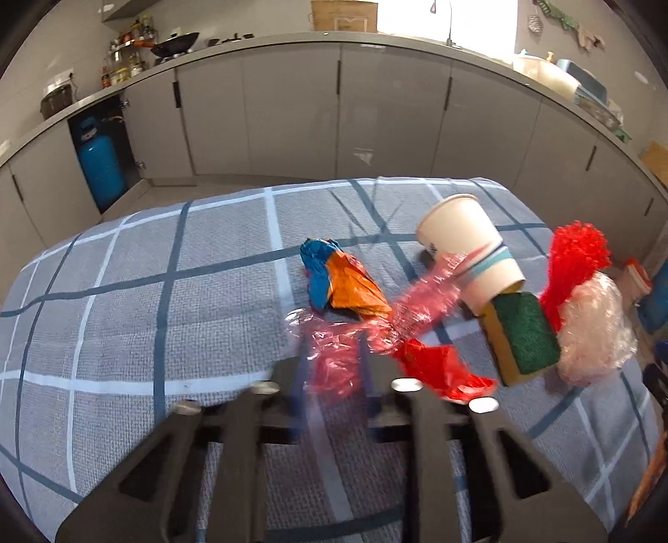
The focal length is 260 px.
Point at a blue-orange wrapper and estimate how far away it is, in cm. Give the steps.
Location: (338, 280)
Edge pixels: (311, 305), (363, 266)
Size in the image = √((363 - 311)² + (305 - 266)²) = 65 px
True size ≈ 4.4 cm
Distance from the camera = focal length · true size / size in the image = 260 · 4.4 / 65 = 17.6 cm
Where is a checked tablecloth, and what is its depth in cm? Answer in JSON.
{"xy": [125, 313], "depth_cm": 17.4}
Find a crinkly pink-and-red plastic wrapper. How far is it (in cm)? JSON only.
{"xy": [334, 368], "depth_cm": 12.6}
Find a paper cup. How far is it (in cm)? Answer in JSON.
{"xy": [468, 251], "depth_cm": 17.3}
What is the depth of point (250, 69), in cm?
80.5
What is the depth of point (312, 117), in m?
0.95
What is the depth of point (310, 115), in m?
0.94
